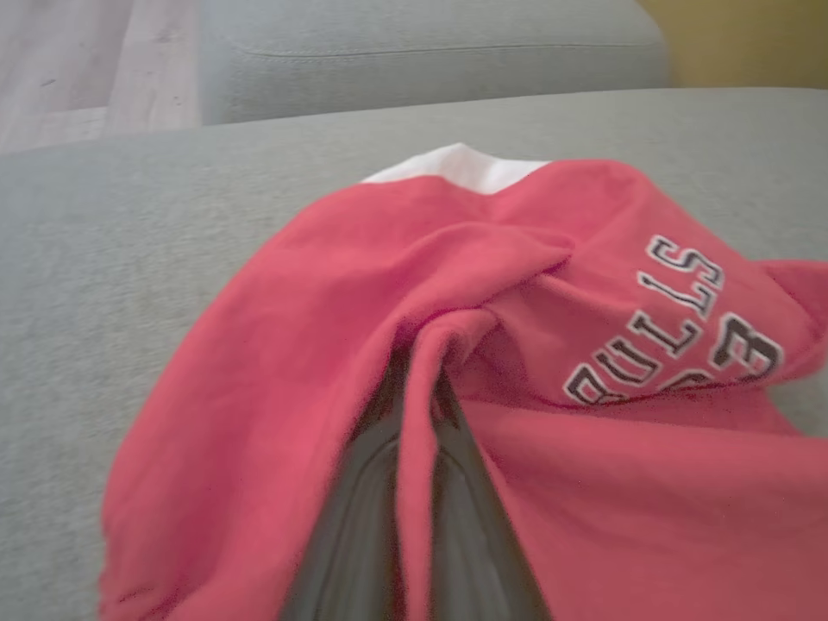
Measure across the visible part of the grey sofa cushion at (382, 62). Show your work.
Real size ~ 54.5 cm
Endpoints: (199, 62), (667, 62)
Apparent size = 667 - 199 = 468 px
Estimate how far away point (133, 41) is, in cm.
107.4
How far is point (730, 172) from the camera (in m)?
0.237
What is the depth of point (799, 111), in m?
0.306
